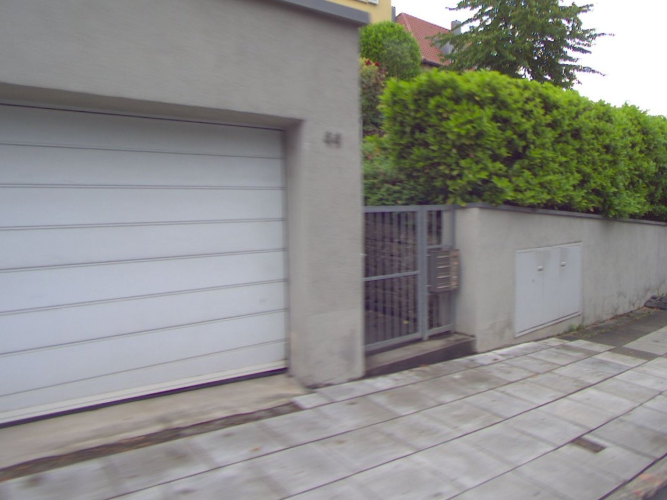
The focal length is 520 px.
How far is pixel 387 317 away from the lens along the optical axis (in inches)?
270

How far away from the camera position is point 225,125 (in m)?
4.37

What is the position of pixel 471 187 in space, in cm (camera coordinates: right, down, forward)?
(157, -68, 577)

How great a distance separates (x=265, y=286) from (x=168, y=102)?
1.69m

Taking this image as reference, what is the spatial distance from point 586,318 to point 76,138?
23.6 ft

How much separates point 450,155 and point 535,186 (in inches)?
47.7

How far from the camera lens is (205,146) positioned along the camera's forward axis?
4303 mm

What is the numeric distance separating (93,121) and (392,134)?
3.65m

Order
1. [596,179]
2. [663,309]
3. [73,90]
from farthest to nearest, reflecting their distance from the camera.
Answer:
[663,309], [596,179], [73,90]

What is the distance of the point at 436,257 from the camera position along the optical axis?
5.81 meters

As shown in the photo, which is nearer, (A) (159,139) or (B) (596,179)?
(A) (159,139)

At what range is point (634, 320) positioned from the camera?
329 inches

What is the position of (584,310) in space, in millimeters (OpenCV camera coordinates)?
(3819, 883, 7635)

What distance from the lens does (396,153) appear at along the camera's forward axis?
6.29 meters

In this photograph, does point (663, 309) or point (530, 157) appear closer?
point (530, 157)

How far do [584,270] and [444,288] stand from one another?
3.10 metres

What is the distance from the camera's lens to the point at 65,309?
12.4 ft

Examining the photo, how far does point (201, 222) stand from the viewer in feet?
14.1

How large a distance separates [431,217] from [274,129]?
9.52 ft

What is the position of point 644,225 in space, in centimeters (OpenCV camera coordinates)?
(603, -45, 959)

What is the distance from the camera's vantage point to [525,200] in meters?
6.13

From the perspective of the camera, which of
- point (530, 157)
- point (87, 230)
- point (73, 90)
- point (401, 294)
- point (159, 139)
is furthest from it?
point (401, 294)

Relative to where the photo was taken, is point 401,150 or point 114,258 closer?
point 114,258
